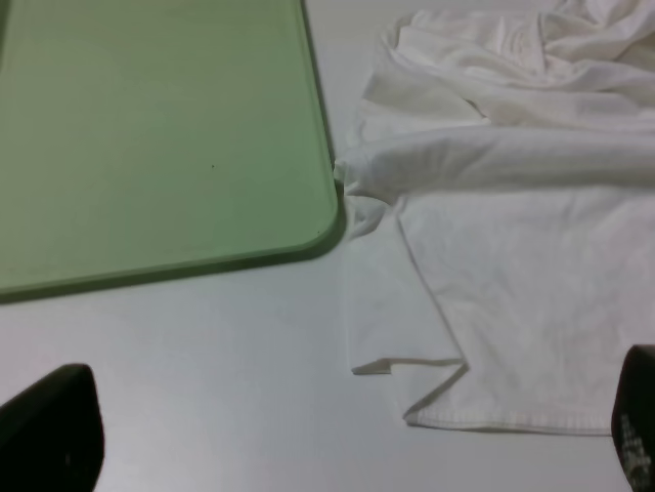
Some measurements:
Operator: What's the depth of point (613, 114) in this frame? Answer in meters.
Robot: about 0.465 m
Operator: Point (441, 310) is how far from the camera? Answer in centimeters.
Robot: about 39.6 cm
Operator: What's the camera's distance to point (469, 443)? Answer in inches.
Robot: about 14.0 in
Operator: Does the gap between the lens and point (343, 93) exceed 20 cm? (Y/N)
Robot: Y
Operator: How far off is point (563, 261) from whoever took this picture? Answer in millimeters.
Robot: about 412 mm
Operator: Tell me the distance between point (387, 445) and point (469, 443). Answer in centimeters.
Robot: about 4.7 cm
